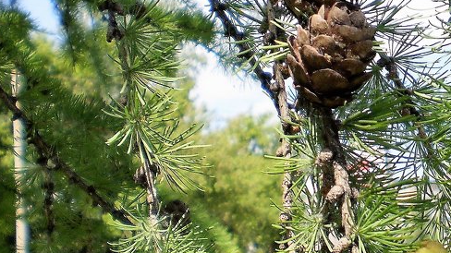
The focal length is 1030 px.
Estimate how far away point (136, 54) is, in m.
0.32
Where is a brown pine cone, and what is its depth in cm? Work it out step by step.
Position in the image: (332, 54)
Edges: (315, 102), (348, 9)
Apparent size = √((348 − 315)² + (102 − 9)²) = 99 px
True size ≈ 2.6 cm
Depth = focal length × true size ÷ apparent size = 1030 × 2.6 ÷ 99 = 27.1 cm
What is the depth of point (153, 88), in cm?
31.9
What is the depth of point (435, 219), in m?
0.29
